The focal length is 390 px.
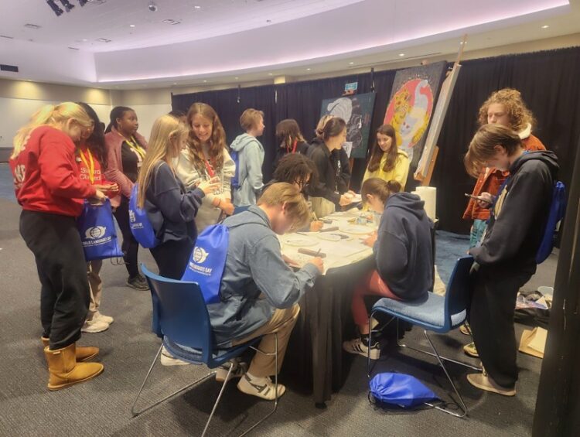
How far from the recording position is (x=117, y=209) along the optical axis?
3152 millimetres

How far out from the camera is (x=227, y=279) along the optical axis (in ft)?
5.16

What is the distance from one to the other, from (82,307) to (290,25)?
18.2ft

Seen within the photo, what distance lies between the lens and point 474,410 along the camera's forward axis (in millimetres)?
1874

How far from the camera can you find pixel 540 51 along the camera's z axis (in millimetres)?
4281

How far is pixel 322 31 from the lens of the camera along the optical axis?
18.6 feet

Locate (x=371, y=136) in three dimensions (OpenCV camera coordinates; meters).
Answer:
(1.22, -1.23, 5.87)

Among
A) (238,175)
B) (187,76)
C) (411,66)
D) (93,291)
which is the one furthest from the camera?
(187,76)

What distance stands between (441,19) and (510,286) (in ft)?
12.0

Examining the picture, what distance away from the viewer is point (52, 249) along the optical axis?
1.86 m

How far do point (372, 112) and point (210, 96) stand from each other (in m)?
4.33

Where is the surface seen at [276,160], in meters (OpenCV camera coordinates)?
(-0.13, -0.54, 3.67)

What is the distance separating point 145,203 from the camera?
6.61 feet

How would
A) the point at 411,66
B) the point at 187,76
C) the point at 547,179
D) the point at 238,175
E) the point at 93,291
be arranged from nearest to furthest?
the point at 547,179 < the point at 93,291 < the point at 238,175 < the point at 411,66 < the point at 187,76

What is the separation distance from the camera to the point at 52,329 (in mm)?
1938

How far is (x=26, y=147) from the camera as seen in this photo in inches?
70.8

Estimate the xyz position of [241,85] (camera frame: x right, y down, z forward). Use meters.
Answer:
(-1.01, -2.78, 8.19)

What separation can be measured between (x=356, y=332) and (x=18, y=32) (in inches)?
356

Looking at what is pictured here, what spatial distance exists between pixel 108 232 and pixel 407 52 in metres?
4.56

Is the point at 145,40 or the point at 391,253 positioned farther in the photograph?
the point at 145,40

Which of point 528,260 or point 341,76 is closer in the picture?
point 528,260

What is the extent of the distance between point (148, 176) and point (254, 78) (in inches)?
246
